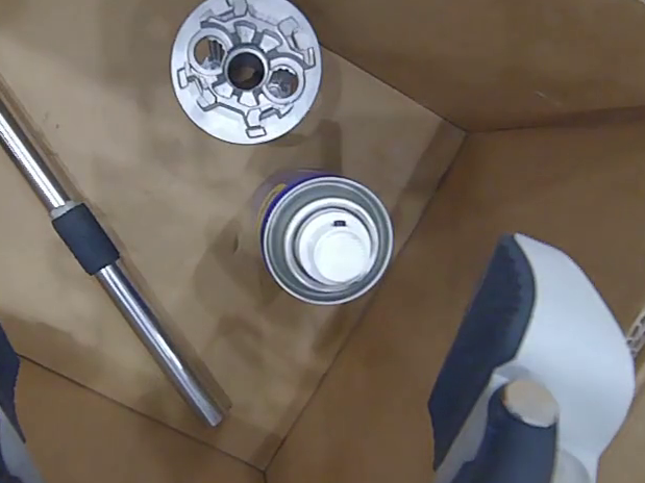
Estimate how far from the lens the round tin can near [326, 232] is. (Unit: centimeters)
~16 centimeters
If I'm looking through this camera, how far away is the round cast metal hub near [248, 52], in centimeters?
~20 centimeters
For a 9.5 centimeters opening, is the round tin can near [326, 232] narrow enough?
yes
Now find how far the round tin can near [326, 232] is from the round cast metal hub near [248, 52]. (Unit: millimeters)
~88 millimeters
